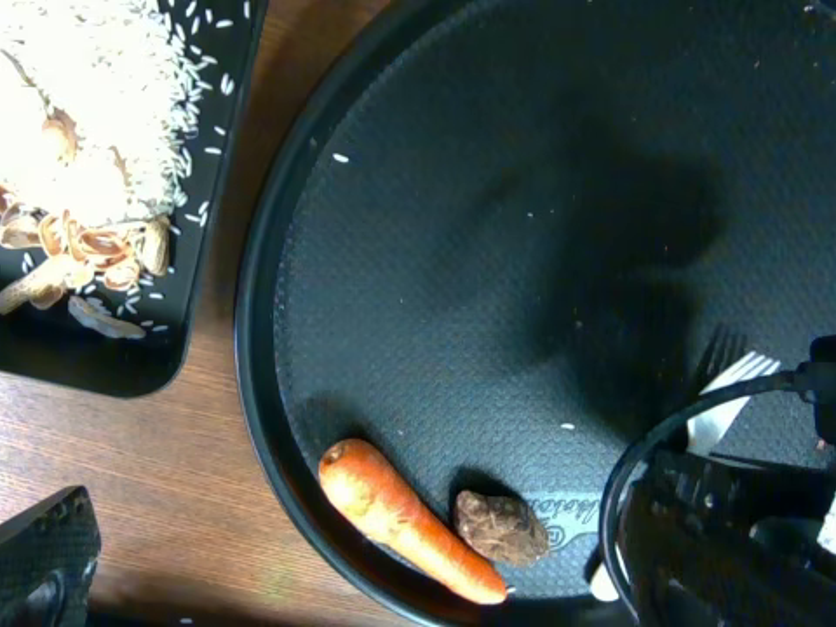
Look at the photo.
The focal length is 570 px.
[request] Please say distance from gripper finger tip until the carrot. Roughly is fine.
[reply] about 7 inches
